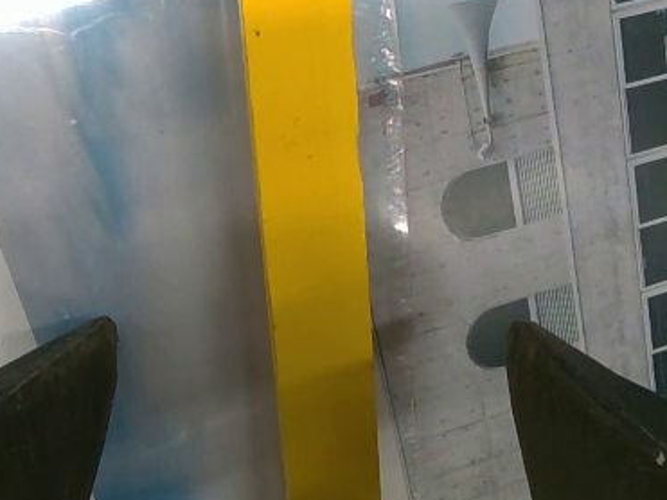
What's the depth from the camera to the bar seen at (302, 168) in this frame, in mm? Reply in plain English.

Estimated at 137 mm.

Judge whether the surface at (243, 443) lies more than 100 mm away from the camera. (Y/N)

Y.

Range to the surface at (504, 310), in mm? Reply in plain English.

The depth is 177 mm.

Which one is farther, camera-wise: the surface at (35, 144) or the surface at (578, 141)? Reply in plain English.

I'd go with the surface at (578, 141).

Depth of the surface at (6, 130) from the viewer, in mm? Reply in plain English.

Looks like 145 mm.

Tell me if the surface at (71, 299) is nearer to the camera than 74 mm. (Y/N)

N.

